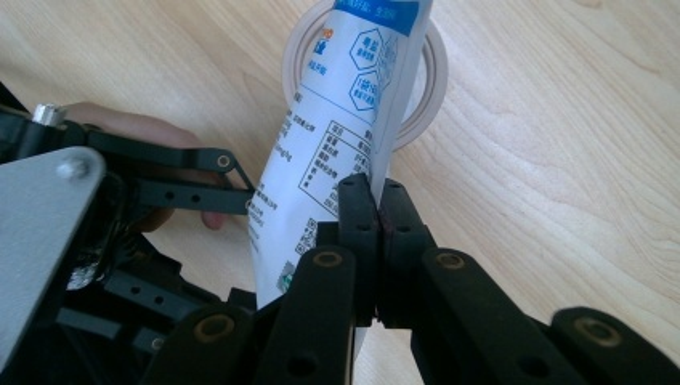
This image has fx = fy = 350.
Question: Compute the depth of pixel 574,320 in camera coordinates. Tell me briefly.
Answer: Pixel 574,320 is at a depth of 58 millimeters.

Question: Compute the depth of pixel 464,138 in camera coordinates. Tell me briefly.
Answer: Pixel 464,138 is at a depth of 257 millimeters.

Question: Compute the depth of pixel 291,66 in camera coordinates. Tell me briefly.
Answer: Pixel 291,66 is at a depth of 165 millimeters.

